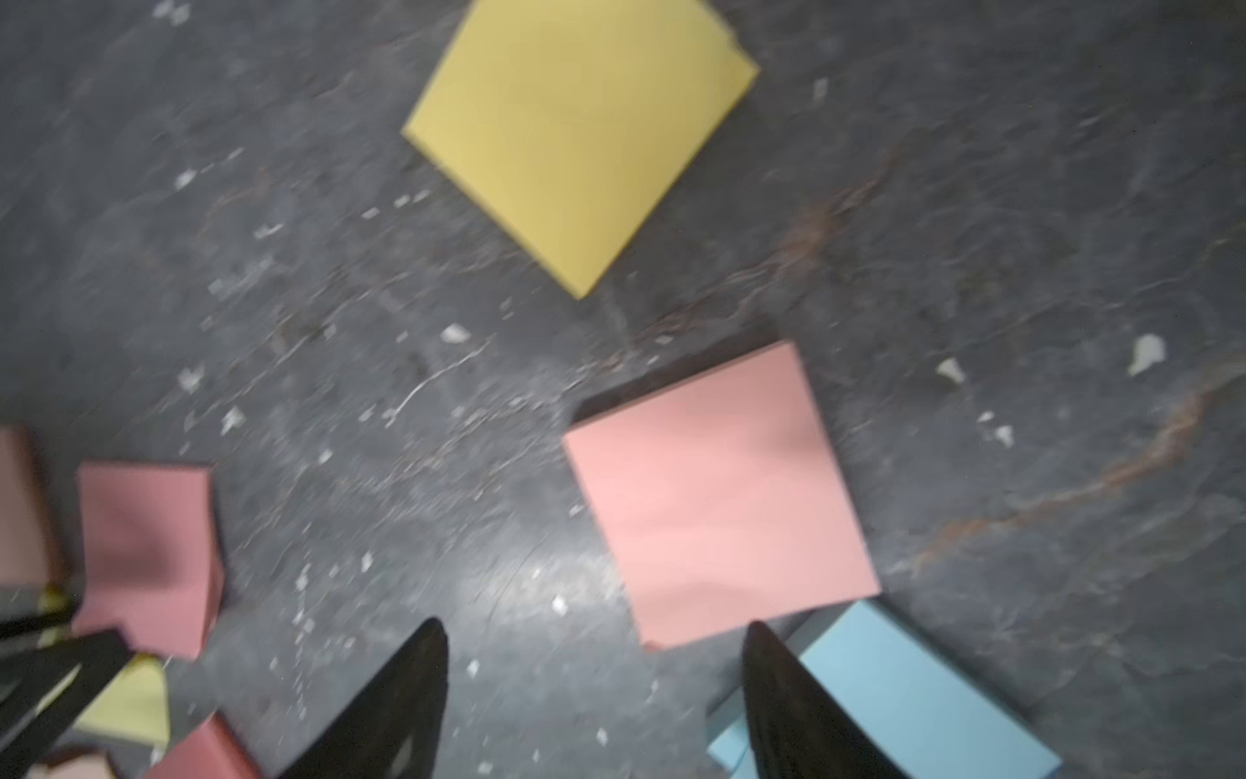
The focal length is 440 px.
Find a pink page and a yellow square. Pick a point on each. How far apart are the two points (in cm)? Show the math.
Pink page: at (707, 472), depth ≈ 14.9 cm
Yellow square: at (577, 95), depth ≈ 13.4 cm
Gap across the image ≈ 11.8 cm
Depth gap = 14.9 - 13.4 = 1.5 cm
Distance = √(gap across the image² + depth gap²) = √(11.8² + 1.5²) = 11.9 cm
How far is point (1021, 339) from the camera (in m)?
0.13
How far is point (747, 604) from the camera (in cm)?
15.2
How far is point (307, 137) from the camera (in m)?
0.16
